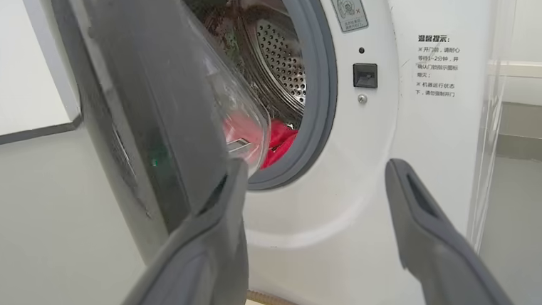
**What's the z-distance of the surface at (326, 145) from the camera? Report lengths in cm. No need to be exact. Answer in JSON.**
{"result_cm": 35}

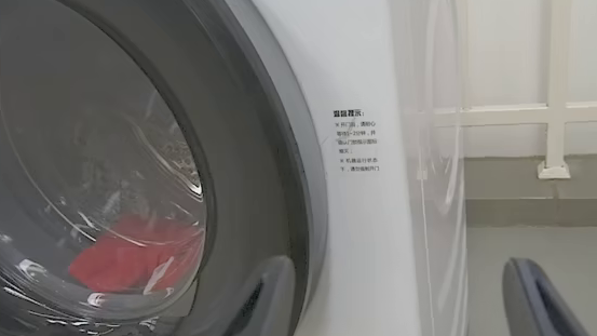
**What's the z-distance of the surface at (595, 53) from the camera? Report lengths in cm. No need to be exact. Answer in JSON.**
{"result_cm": 102}

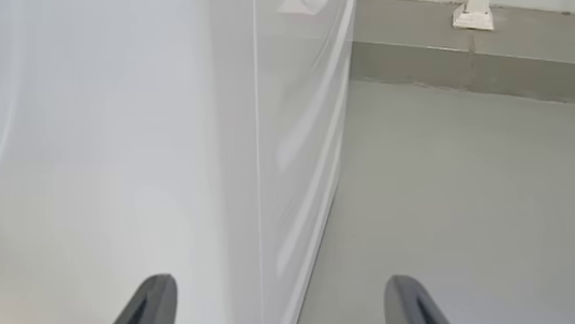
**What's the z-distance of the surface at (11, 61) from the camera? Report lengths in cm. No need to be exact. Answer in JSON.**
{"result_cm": 21}

